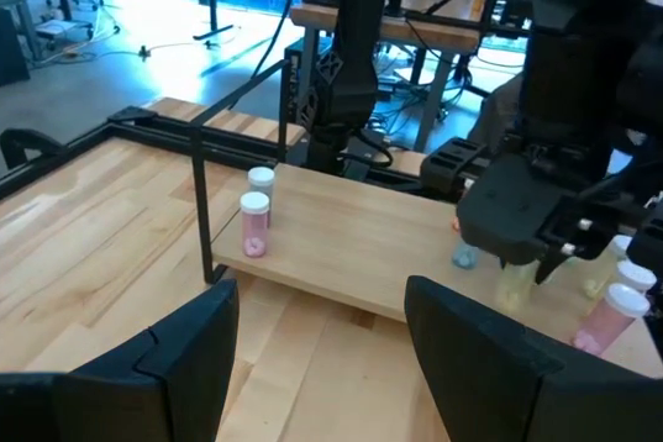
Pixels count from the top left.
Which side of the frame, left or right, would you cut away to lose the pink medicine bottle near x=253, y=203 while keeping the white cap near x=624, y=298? left
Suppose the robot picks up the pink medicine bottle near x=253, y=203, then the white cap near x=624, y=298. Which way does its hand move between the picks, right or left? right
